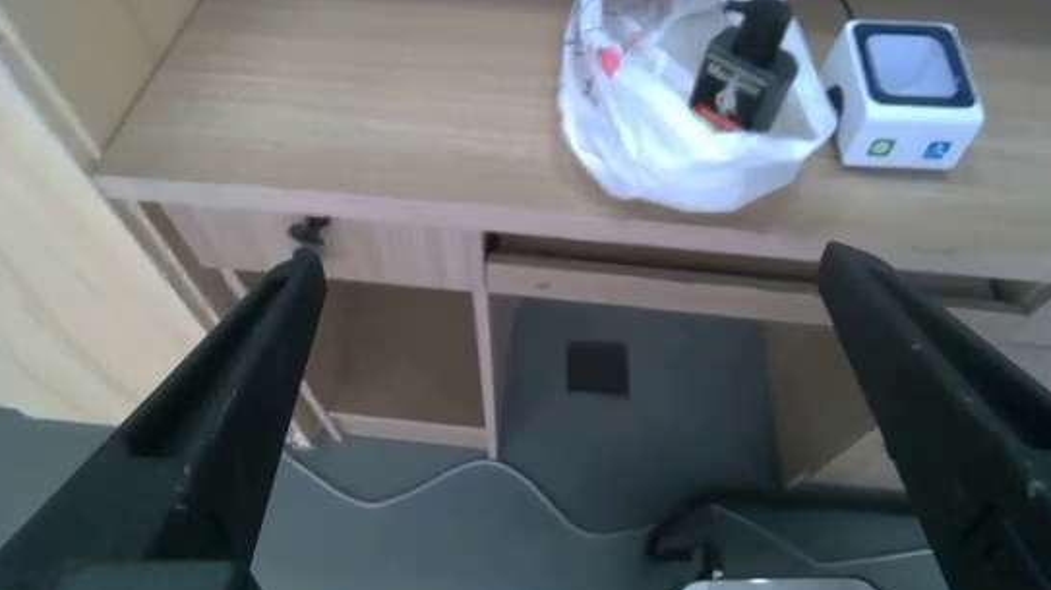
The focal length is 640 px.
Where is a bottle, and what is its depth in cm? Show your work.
Location: (748, 72)
Endpoints: (709, 47), (791, 82)
Size in the image = √((791 - 709)² + (82 - 47)²) = 89 px
Physical size ≈ 6.3 cm
Depth = focal length × physical size / size in the image = 640 × 6.3 / 89 = 45.3 cm
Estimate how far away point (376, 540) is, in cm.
103.1
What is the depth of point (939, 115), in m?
0.49
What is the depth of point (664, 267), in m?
0.59
